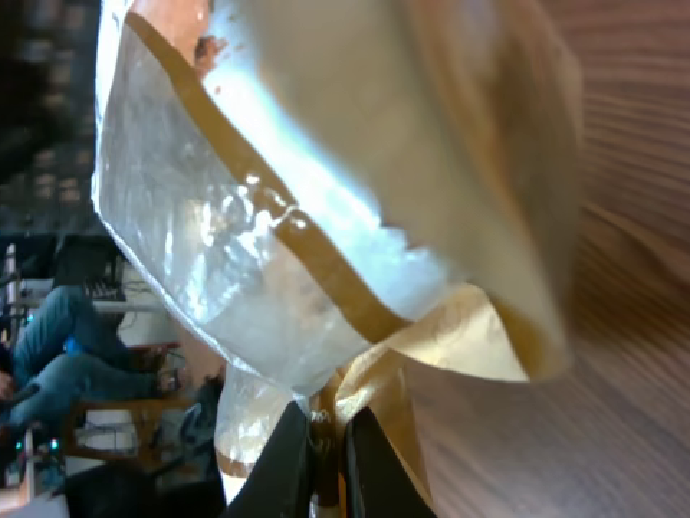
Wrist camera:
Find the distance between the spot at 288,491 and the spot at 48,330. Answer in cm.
223.9 cm

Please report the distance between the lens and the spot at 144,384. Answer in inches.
72.4 in

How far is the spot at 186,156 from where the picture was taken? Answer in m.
0.083 m

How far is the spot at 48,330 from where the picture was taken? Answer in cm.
191.8 cm

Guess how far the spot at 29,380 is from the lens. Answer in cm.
172.4 cm

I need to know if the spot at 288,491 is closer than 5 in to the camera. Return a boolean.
true

